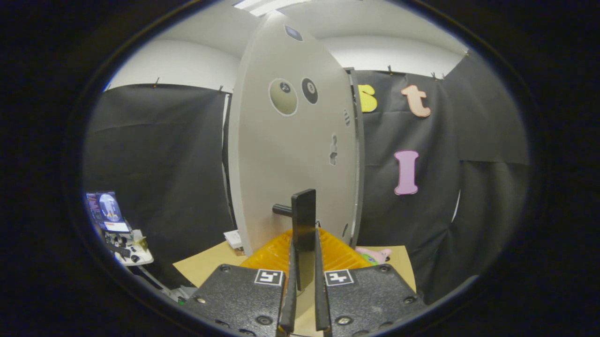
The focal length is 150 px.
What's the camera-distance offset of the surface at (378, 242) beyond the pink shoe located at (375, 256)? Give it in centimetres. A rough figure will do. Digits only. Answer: 36
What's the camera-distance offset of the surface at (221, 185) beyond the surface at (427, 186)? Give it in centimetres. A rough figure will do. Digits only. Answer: 43
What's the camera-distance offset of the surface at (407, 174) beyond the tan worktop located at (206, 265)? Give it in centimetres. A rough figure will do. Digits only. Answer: 23
